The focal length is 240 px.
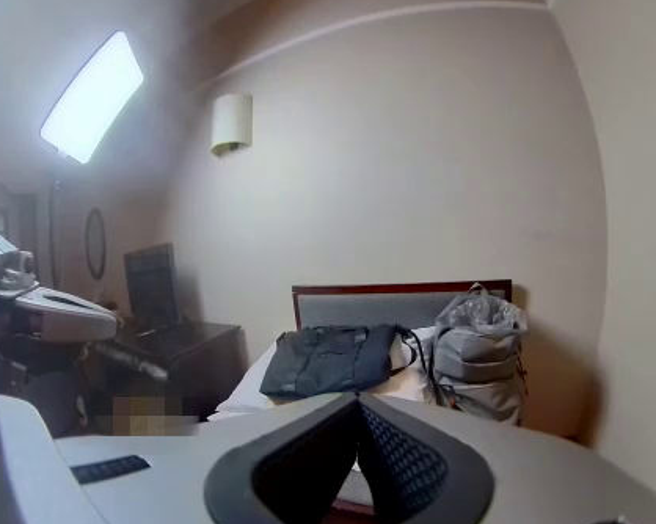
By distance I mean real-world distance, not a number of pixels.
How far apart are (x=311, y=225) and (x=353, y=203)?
0.687ft

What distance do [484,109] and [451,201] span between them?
403 millimetres

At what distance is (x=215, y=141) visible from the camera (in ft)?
3.607

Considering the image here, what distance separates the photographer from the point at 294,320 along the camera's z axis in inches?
43.53

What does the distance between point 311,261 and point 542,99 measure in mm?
1181

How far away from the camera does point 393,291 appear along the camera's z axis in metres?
0.893

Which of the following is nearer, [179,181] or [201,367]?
[201,367]

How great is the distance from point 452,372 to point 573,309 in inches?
24.45

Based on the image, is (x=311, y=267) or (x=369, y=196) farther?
(x=311, y=267)

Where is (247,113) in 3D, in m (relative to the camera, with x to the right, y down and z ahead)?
(-0.429, -0.764, 1.111)

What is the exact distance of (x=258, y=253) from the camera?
1164 mm

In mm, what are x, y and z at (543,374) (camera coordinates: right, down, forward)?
(878, 460, 686)

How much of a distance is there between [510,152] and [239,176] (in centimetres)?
123.4

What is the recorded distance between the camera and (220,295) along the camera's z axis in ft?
4.315

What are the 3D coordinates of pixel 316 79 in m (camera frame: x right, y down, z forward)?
(-0.072, -0.859, 0.975)

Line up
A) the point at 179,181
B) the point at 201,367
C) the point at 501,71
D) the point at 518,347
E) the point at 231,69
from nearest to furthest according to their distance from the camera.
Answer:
the point at 518,347 → the point at 501,71 → the point at 201,367 → the point at 231,69 → the point at 179,181

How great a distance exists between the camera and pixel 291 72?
1025mm

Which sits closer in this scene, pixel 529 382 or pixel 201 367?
pixel 529 382

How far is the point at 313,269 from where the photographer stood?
1041mm

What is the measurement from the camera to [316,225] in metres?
1.019

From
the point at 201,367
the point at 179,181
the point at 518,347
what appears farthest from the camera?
the point at 179,181

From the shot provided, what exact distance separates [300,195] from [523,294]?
3.282 feet

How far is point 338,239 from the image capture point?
38.72 inches
